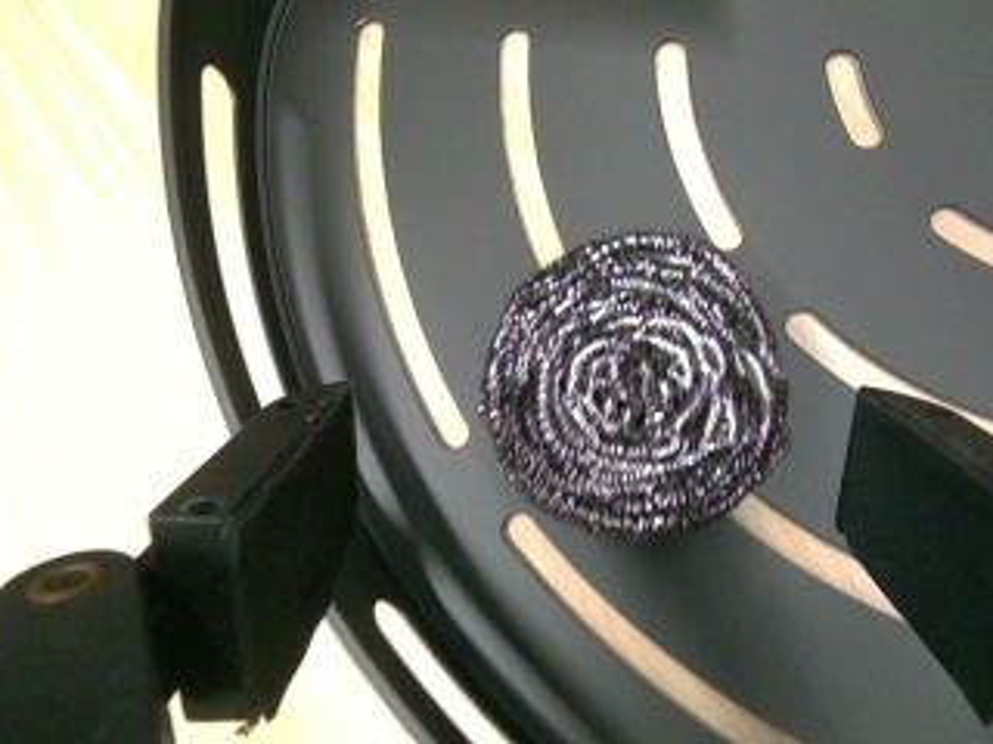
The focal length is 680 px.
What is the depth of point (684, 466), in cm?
11.5
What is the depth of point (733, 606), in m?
0.15
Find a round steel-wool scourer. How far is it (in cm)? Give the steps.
Location: (637, 389)
Edges: (494, 437), (775, 338)
Size in pixels = √((775 − 494)² + (437 − 338)²) = 298 px
Physical size ≈ 5.4 cm
Depth = focal length × physical size ÷ size in pixels = 680 × 5.4 ÷ 298 = 12.3 cm
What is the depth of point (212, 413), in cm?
17.5
